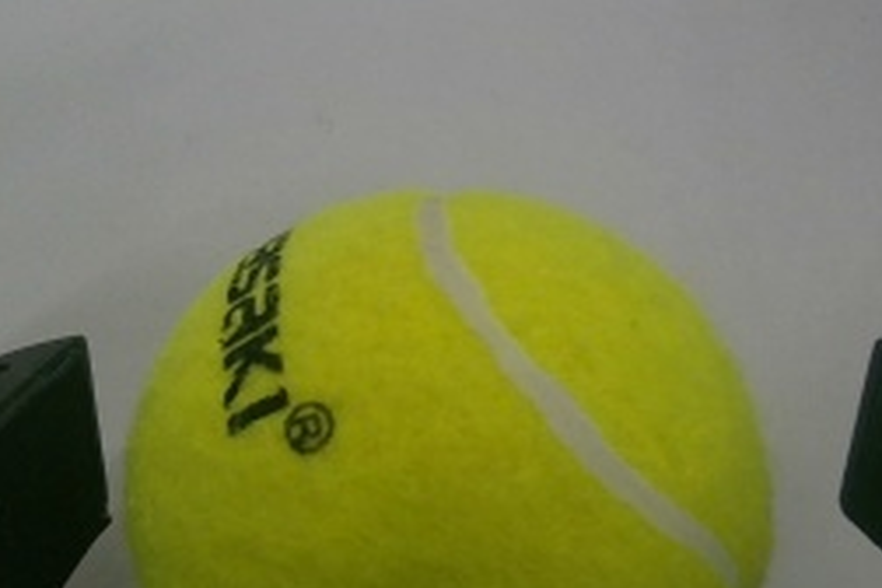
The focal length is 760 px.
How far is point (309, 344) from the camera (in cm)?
6.0
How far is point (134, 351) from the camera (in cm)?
11.9
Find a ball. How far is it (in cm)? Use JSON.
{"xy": [449, 537], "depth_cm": 5.4}
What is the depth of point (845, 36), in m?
0.181
